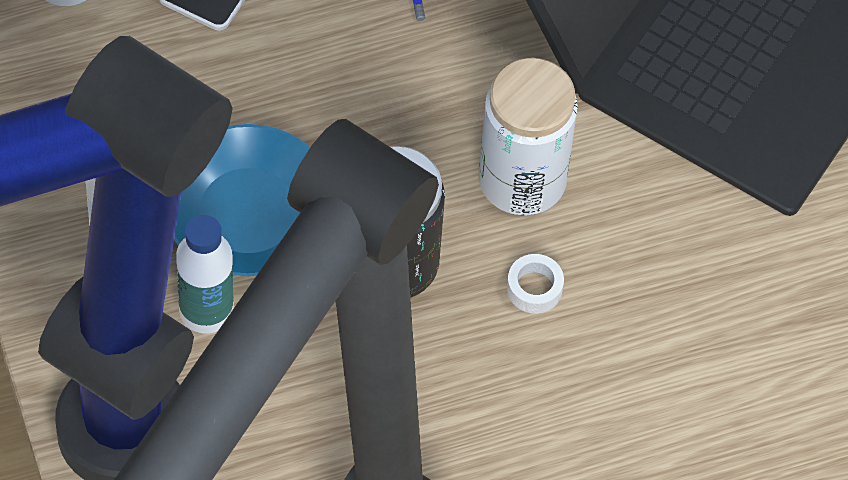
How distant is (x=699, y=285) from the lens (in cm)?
323.4

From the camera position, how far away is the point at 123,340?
2.942 meters

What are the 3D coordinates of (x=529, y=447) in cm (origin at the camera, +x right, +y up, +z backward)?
(9.0, -17.6, -315.5)

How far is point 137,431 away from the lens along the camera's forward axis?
10.105ft

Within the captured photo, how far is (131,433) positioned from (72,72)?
39.5 cm

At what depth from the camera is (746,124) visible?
3298 mm

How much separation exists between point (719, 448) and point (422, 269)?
0.295 meters

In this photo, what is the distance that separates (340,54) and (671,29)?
11.76 inches

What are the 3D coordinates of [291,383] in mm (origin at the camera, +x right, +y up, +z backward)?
(-113, -123, -3176)

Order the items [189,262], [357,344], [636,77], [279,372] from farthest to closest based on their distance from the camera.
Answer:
[636,77] → [189,262] → [357,344] → [279,372]

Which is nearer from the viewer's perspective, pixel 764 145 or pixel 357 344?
pixel 357 344

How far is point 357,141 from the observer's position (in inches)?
95.99

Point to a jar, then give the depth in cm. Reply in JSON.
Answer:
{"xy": [527, 136], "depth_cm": 313.8}

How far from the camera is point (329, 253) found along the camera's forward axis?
2.414m

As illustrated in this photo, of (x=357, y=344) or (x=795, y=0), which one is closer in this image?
(x=357, y=344)

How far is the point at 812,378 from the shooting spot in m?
3.195

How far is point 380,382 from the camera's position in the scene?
106.46 inches

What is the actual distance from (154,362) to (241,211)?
0.322 m
